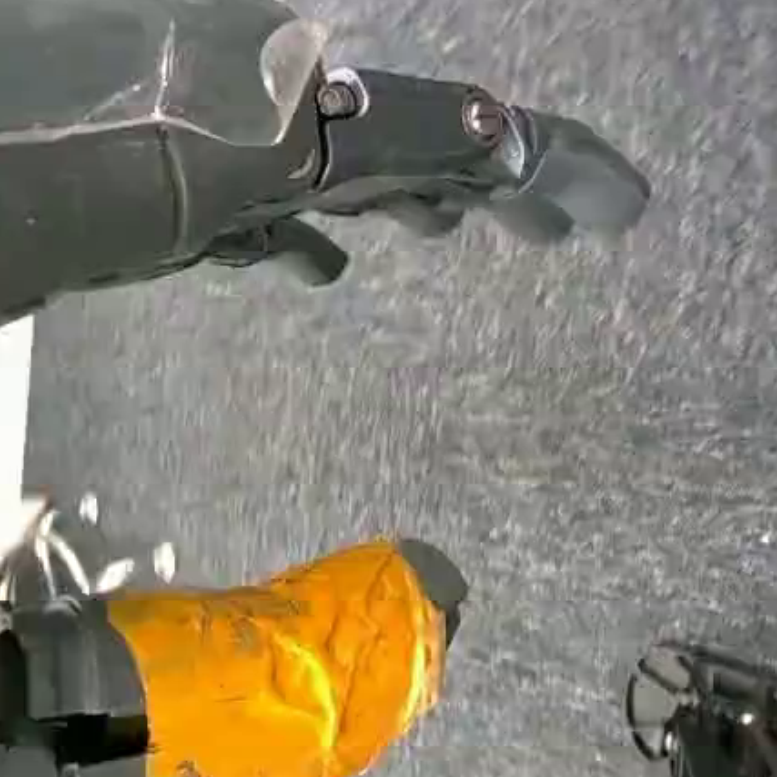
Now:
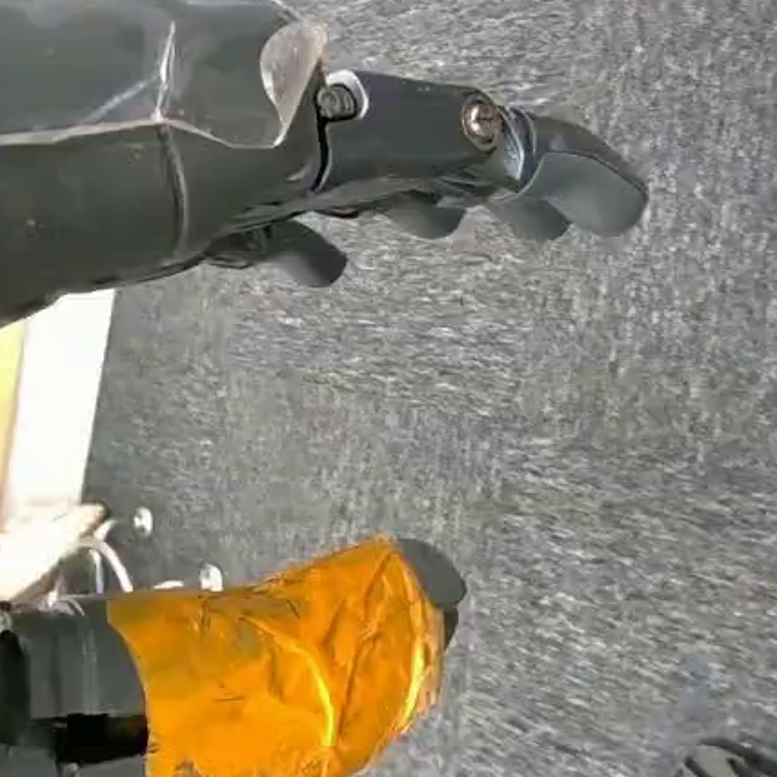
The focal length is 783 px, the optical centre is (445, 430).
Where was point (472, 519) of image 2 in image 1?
[416, 464]
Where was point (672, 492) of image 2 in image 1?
[605, 413]
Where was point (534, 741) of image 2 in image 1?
[494, 670]
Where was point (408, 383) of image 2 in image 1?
[343, 337]
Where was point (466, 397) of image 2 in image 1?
[401, 345]
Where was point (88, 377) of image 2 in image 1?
[17, 371]
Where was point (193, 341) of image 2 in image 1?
[123, 323]
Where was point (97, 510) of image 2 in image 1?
[41, 498]
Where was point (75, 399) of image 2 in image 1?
[6, 394]
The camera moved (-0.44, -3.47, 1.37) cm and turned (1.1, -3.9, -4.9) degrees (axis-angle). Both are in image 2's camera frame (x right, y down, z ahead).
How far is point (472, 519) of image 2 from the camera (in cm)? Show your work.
In image 1: (416, 464)
Lens distortion: small
Corrected for the turn = (416, 464) rotated by (-1.1, 3.9, 4.9) degrees = (466, 479)
Shift in y = 479 - 519 = -40 px
Pixels from centre = 479 - 430 = 49 px
Depth = (focal length · move down - pixels from centre · move ahead) / shift = (783 · (-3.47) - 49 · 1.37) / (-40) = (-2717.01 - 67.13) / (-40) = -2784.14 / (-40) = 69.6 cm
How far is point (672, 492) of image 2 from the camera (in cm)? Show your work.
In image 1: (605, 413)
Lens distortion: small
Corrected for the turn = (605, 413) rotated by (-1.1, 3.9, 4.9) degrees = (662, 444)
Shift in y = 444 - 492 = -48 px
Pixels from centre = 444 - 430 = 14 px
Depth = (focal length · move down - pixels from centre · move ahead) / shift = (783 · (-3.47) - 14 · 1.37) / (-48) = (-2717.01 - 19.18) / (-48) = -2736.19 / (-48) = 57.0 cm
